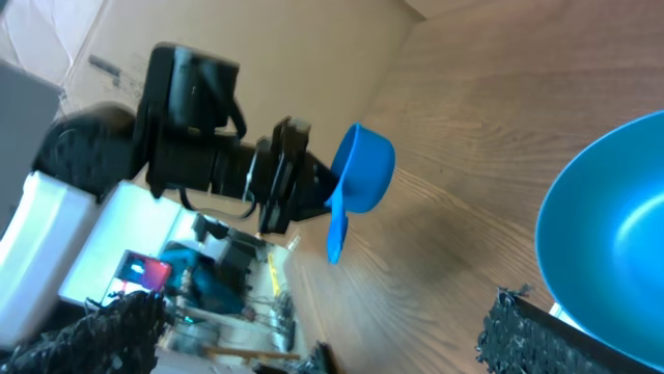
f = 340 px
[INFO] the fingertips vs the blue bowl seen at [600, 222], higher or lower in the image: lower
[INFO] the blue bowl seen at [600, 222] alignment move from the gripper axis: right: 222mm, down: 71mm
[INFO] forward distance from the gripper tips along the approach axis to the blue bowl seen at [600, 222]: 168mm
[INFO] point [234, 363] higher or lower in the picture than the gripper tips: lower
